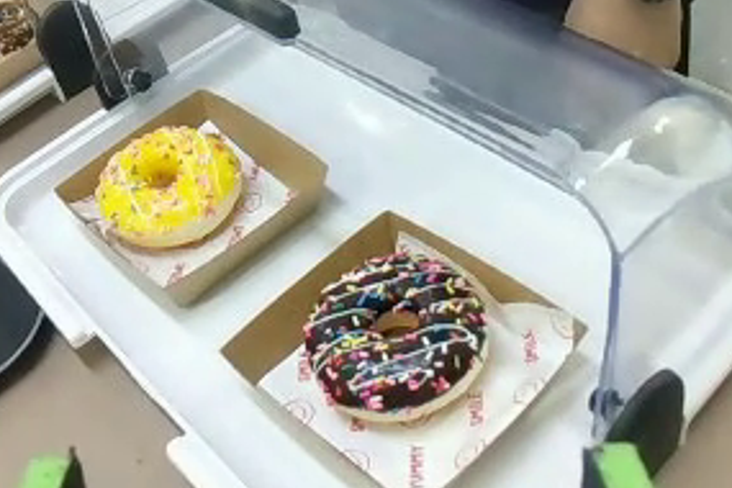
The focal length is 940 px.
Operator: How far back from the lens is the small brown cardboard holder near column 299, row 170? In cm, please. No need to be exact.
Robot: 57 centimeters.
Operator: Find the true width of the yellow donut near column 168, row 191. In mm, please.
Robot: 88 millimeters.
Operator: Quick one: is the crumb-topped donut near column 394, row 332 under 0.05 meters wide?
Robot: No.
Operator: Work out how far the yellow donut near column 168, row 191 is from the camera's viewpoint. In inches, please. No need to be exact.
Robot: 22 inches.
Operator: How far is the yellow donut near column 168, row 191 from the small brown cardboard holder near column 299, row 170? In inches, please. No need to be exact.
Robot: 3 inches.
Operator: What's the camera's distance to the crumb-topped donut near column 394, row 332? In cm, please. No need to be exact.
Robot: 46 centimeters.
